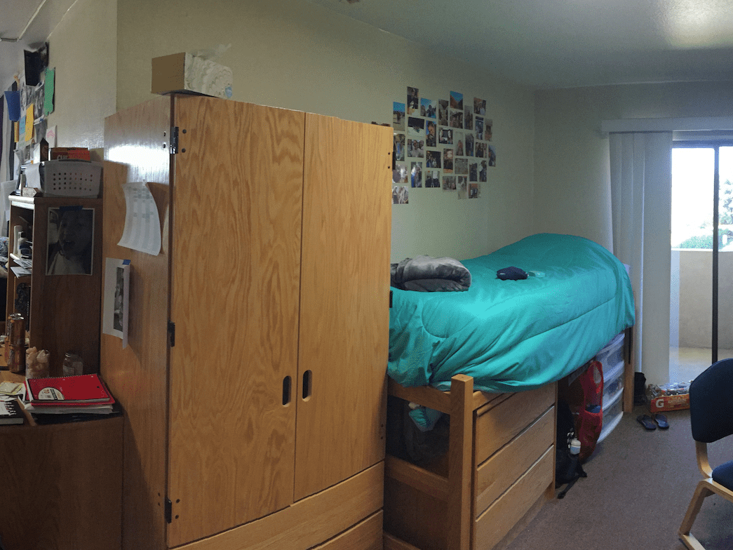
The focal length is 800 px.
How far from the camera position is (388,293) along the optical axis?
9.88 feet

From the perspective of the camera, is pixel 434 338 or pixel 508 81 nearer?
pixel 434 338

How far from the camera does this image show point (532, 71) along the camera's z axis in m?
5.30

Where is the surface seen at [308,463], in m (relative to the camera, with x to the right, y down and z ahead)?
(-0.20, 0.64, 2.72)

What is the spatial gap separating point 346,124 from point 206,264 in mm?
732

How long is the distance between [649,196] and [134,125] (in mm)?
4301

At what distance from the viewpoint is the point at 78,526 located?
2.64 metres

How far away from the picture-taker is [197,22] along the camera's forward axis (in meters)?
3.08

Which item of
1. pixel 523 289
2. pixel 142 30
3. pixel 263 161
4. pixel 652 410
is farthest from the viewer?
pixel 652 410

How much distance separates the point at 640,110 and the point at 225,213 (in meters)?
4.31

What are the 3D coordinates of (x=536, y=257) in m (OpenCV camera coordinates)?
(1.09, -0.12, 5.24)

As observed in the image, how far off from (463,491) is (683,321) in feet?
17.3

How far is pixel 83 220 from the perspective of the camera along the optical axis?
286cm

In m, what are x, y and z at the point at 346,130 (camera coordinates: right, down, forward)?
(-0.07, -0.50, 2.74)

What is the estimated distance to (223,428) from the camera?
8.15ft

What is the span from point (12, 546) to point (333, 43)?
2.53 m

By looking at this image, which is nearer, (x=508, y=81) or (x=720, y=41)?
(x=720, y=41)

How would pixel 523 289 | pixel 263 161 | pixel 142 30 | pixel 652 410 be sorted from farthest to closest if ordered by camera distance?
pixel 652 410 > pixel 523 289 > pixel 142 30 > pixel 263 161

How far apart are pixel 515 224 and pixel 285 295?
367 cm

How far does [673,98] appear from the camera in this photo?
228 inches

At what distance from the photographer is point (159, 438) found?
2.40 meters

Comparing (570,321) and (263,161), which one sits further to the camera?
(570,321)

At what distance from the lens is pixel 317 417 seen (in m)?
2.74
